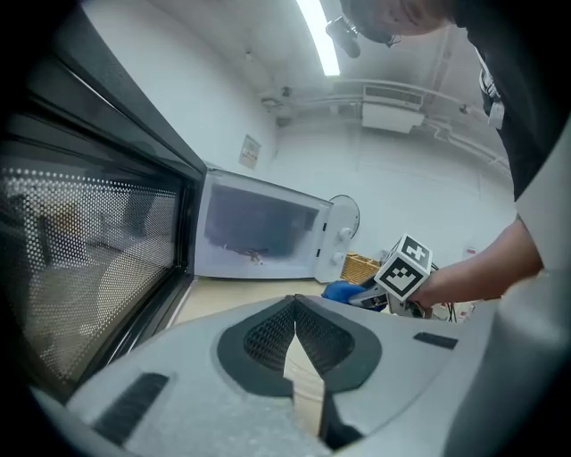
camera range to the spot at pixel 207,145 ... 1.48 meters
more distant: the spot at pixel 289,265 or the spot at pixel 403,183 ... the spot at pixel 403,183
the spot at pixel 176,196 vs the spot at pixel 374,308 nearer camera ... the spot at pixel 176,196
the spot at pixel 256,114 distance to camera ... 1.99 meters
the spot at pixel 382,205 depth value ... 1.92 meters
